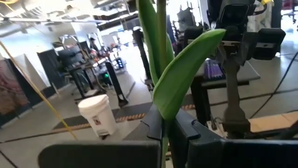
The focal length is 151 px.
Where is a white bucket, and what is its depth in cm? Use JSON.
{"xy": [95, 114], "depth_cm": 223.1}
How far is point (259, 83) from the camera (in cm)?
264.6
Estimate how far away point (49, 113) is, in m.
4.107
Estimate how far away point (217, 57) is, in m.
0.294
